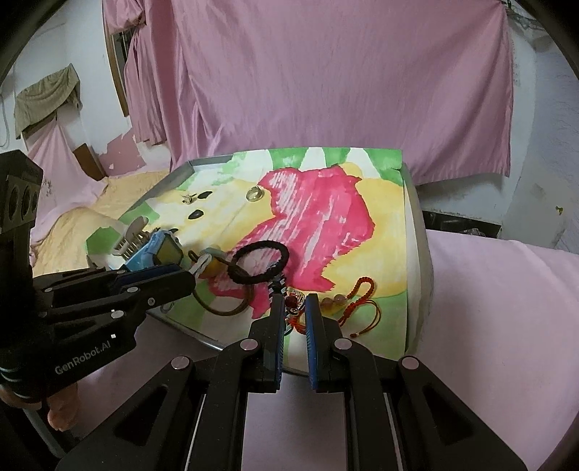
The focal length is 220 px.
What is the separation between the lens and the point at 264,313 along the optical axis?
0.156 metres

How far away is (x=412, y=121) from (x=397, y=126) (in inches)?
2.64

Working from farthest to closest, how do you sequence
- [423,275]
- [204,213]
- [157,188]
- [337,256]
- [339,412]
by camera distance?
[157,188]
[204,213]
[337,256]
[423,275]
[339,412]

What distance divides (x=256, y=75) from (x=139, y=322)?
2.988 ft

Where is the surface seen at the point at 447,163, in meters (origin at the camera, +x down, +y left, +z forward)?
(-0.332, -0.643, 0.705)

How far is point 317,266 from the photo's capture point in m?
0.180

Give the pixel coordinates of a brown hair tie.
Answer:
(221, 310)

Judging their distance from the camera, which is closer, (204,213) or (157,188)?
(204,213)

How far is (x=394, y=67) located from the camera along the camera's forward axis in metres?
0.544

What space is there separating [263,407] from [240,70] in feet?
3.202

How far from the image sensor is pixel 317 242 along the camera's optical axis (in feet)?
0.662

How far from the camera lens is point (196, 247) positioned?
0.717ft

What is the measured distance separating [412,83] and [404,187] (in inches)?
27.37

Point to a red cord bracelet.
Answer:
[371,287]

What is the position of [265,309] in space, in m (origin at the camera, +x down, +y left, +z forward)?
(0.048, 0.019, 0.158)

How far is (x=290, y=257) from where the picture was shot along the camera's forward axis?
191mm

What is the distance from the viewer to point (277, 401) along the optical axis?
0.367ft

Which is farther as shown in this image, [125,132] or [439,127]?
[125,132]

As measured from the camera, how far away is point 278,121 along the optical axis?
779 millimetres
